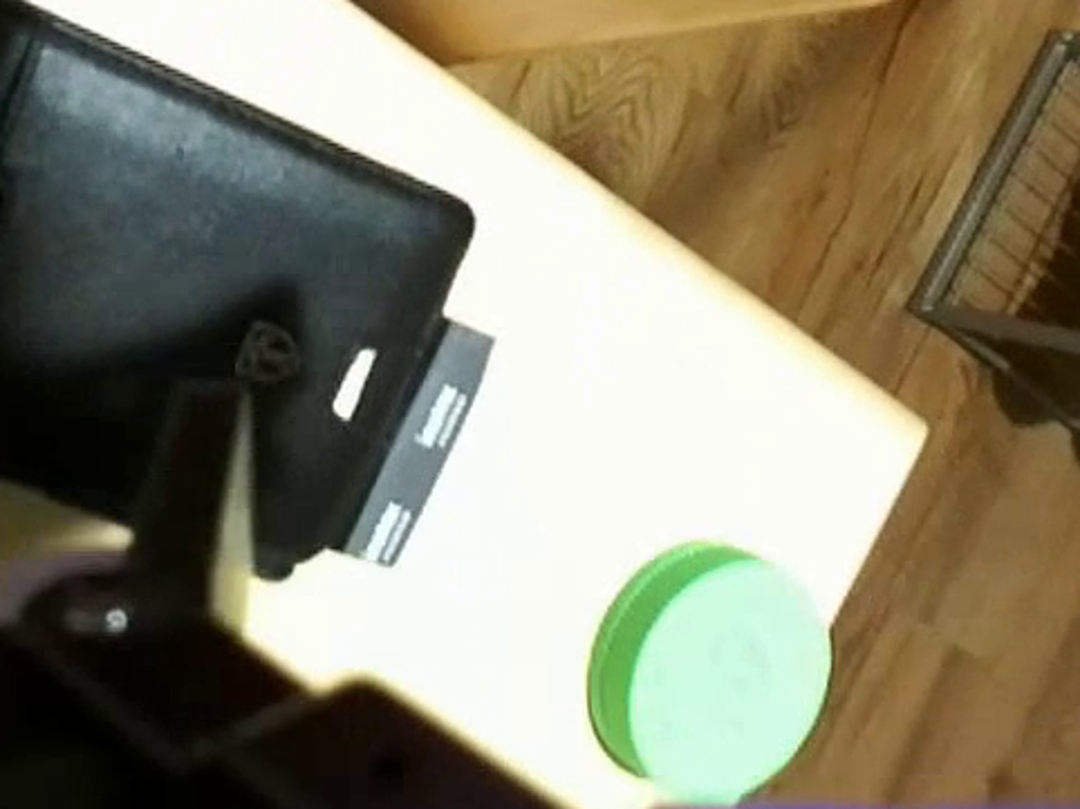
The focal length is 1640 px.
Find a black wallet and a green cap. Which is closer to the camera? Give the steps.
Black wallet: at (113, 240), depth ≈ 31.5 cm
Green cap: at (711, 662), depth ≈ 39.5 cm
Depths: 31.5 < 39.5
Closer: black wallet
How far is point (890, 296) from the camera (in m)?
1.57
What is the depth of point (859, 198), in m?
1.53
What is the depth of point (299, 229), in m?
0.33
